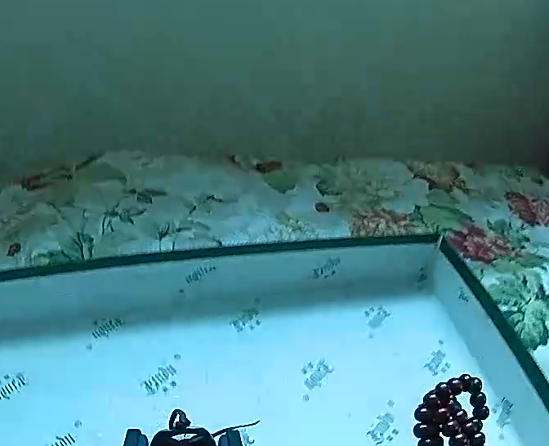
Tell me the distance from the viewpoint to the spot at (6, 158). about 39.1 centimetres
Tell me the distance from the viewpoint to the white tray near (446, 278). about 29.8 centimetres
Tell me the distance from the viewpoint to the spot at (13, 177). about 36.9 centimetres
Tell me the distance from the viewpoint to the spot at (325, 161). about 46.6 centimetres
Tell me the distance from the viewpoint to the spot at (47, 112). about 39.6 centimetres
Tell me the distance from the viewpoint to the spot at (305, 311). about 27.6 centimetres
